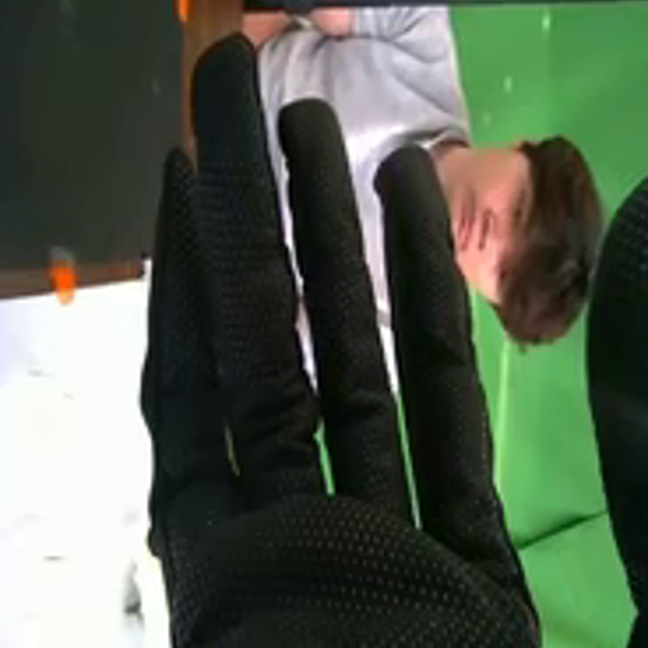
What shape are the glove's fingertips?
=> The fingertips are rounded.
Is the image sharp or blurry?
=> Somewhat blurry, low resolution
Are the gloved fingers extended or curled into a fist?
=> Extended
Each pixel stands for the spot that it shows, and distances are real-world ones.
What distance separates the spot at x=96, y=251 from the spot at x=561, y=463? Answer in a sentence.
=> The real-world distance between the spot at x=96, y=251 and the spot at x=561, y=463 is approximately 1.306 m.
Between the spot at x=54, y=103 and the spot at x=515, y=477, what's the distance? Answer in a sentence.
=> The 3D distance between the spot at x=54, y=103 and the spot at x=515, y=477 comes to 1.300 m.
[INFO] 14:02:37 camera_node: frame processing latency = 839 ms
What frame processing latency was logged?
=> The logged frame processing latency was 839 ms.
